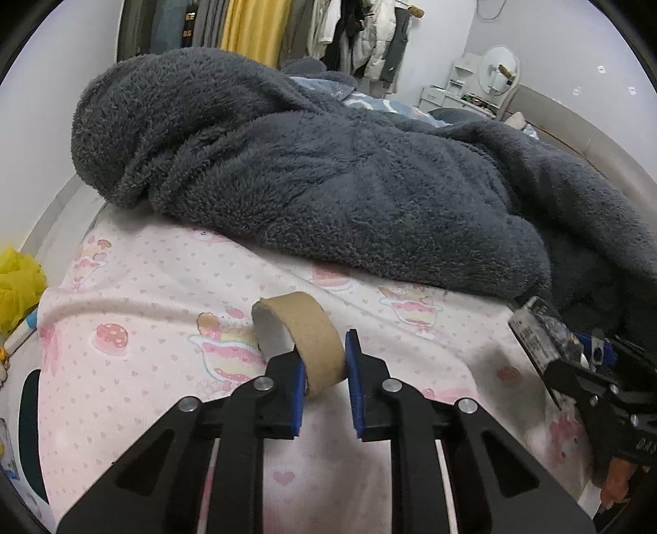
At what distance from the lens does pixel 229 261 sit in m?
0.166

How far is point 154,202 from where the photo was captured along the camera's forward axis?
0.518 ft

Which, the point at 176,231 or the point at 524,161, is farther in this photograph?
the point at 524,161

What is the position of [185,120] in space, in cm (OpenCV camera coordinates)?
(-10.3, -11.0, 13.8)

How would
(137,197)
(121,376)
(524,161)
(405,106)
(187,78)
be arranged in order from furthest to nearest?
(405,106)
(524,161)
(137,197)
(187,78)
(121,376)

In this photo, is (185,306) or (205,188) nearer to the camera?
(185,306)

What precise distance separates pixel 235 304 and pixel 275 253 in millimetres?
59

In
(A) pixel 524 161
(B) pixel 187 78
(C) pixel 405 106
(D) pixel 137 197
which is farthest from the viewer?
(C) pixel 405 106

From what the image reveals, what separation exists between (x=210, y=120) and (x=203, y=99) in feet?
0.062

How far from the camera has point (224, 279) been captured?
0.515 ft

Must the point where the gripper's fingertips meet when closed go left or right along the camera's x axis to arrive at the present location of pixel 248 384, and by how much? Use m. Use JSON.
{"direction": "left", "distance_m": 0.026}

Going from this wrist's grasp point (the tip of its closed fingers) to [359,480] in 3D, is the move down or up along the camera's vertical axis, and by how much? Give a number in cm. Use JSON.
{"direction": "down", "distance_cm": 6.3}

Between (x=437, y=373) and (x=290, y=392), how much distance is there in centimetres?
10.5

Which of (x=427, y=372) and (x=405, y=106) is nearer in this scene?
(x=427, y=372)

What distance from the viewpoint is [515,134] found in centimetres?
22.2

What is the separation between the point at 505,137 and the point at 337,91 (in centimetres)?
37.8

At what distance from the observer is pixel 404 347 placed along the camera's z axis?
150 mm

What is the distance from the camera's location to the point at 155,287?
0.422 feet

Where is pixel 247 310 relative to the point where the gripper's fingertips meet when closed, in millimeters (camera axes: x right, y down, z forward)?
(-47, -12, 15)

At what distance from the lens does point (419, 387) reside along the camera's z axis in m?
0.133

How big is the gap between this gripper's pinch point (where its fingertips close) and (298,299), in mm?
29

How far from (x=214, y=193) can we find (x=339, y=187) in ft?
0.305

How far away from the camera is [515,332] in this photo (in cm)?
11.6

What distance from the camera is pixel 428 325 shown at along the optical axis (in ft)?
0.570

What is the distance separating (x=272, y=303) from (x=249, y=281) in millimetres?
54

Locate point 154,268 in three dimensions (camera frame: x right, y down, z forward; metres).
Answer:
(-0.115, -0.003, 0.140)

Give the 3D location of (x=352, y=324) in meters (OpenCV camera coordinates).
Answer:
(0.015, 0.032, 0.153)
